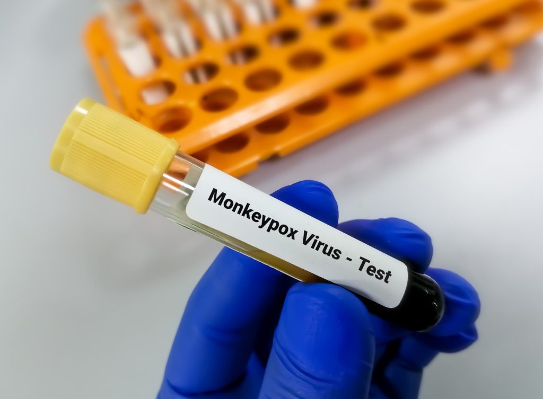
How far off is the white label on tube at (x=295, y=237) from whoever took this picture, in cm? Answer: 14.4 cm.
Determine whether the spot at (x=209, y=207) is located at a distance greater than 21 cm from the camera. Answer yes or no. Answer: No.
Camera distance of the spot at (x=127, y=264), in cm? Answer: 21.5 cm.
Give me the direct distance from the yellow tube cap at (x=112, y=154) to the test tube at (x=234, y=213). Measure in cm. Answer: 3.0 cm.
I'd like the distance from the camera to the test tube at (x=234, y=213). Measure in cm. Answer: 14.0 cm.
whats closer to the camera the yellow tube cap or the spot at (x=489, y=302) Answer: The yellow tube cap.
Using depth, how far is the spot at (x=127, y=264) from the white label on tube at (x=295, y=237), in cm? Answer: 9.1 cm.
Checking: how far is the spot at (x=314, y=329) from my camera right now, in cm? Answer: 15.2 cm.
